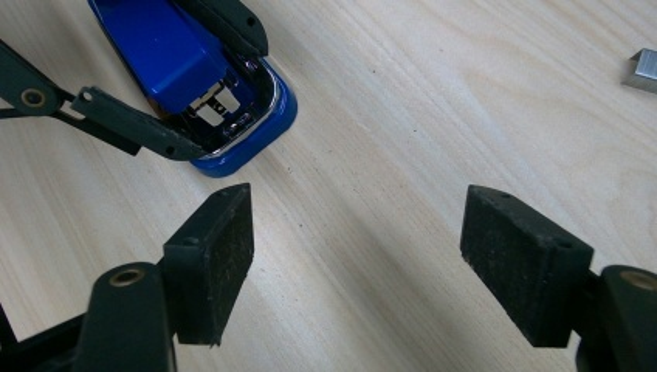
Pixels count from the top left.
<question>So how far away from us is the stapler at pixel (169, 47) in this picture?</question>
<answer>Measured from the camera, the stapler at pixel (169, 47) is 107 millimeters away.</answer>
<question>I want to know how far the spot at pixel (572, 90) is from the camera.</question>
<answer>The z-distance from the camera to the spot at pixel (572, 90) is 145 millimeters.</answer>
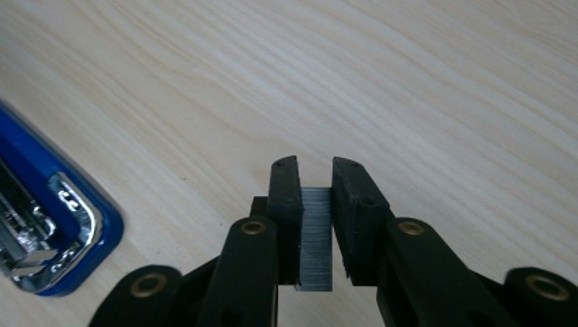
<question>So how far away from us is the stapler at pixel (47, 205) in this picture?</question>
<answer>Measured from the camera, the stapler at pixel (47, 205) is 161 millimeters away.</answer>
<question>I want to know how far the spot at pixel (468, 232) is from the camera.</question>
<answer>The z-distance from the camera to the spot at pixel (468, 232) is 158 millimeters.</answer>
